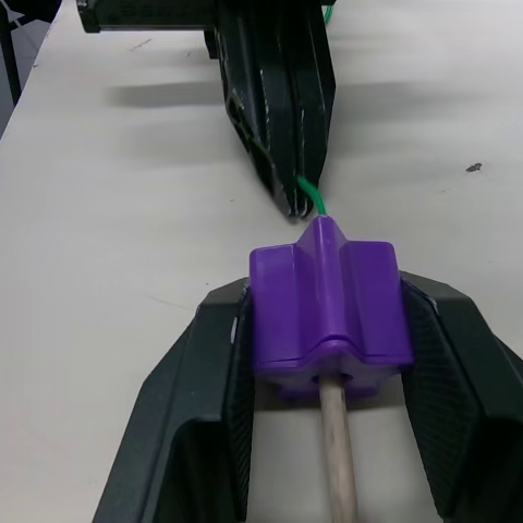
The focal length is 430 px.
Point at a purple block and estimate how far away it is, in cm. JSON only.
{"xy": [329, 315], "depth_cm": 7.4}
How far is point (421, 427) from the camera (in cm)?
7.7
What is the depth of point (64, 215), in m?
0.121
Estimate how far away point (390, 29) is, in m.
0.199
